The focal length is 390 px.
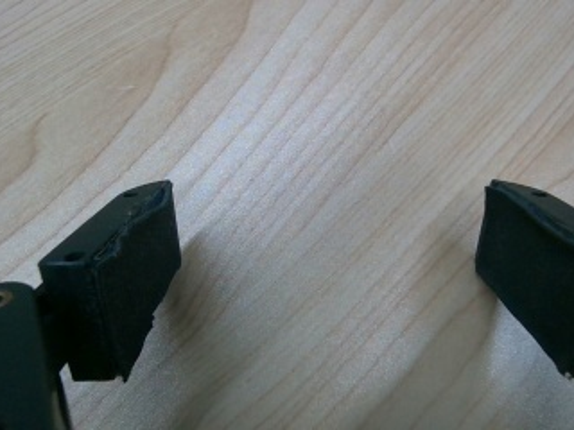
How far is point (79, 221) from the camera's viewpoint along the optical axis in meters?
0.110

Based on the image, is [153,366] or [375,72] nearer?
[153,366]

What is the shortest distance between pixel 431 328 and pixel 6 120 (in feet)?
0.457

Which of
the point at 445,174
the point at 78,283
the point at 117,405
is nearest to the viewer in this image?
the point at 78,283

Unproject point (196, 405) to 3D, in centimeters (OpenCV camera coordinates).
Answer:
(-2.1, 4.5, 9.1)

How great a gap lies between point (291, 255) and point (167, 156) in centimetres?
4.8

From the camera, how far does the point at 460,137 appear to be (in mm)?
117

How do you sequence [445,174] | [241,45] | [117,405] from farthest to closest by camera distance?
[241,45] → [445,174] → [117,405]

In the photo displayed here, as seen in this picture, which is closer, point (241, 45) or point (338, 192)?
point (338, 192)

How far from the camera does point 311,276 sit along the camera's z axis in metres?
0.102

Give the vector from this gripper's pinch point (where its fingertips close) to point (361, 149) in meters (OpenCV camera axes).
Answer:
(0.008, -0.026, 0.004)

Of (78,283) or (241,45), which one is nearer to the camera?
(78,283)

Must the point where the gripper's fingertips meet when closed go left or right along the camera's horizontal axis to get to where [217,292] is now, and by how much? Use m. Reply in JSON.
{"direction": "left", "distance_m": 0.032}

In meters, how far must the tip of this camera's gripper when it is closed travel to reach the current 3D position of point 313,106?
0.043

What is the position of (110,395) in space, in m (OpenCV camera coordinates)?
(-0.042, 0.043, 0.093)

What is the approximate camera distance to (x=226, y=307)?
10.0cm

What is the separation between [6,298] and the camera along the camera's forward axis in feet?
0.215

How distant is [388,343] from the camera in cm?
9.5

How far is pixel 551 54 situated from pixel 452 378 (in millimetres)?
115

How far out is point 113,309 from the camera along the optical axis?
68 millimetres

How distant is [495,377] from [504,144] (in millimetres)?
68

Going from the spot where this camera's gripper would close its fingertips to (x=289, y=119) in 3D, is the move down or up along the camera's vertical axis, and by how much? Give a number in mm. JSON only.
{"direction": "up", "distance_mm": 36}

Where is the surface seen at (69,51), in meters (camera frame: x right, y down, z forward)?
(-0.075, -0.056, 0.134)

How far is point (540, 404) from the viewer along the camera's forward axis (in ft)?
0.288

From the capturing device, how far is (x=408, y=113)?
0.121 metres

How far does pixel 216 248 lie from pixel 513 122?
0.325 feet
